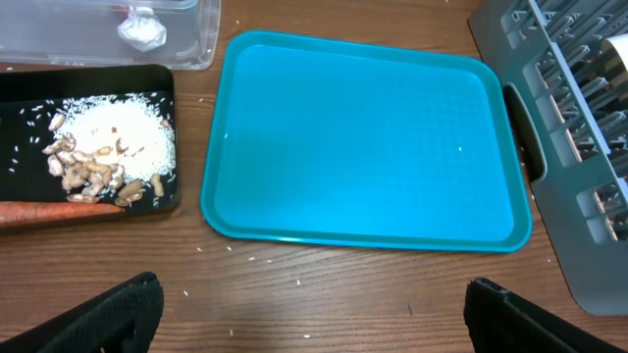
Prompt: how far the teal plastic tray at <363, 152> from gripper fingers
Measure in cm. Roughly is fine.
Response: 34 cm

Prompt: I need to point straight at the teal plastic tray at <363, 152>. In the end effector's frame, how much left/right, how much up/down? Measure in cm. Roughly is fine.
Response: 6 cm right; 8 cm down

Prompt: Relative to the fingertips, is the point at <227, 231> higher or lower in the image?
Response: higher

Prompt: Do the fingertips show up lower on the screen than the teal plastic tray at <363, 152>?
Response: yes

